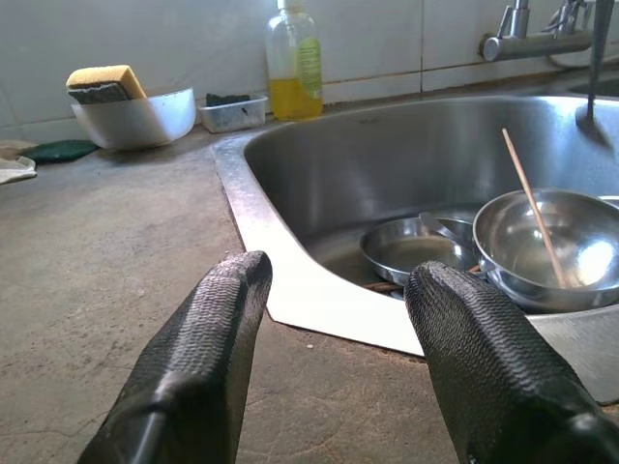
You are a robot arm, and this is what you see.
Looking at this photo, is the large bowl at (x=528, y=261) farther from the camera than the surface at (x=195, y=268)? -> yes
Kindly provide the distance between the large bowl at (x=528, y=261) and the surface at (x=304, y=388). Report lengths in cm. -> ~35.1 cm
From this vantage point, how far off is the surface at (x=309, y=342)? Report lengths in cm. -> ~13.7 cm
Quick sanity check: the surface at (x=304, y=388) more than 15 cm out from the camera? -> no
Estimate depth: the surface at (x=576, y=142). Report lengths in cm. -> ~49.7 cm
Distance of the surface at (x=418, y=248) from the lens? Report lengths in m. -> ~0.524 m
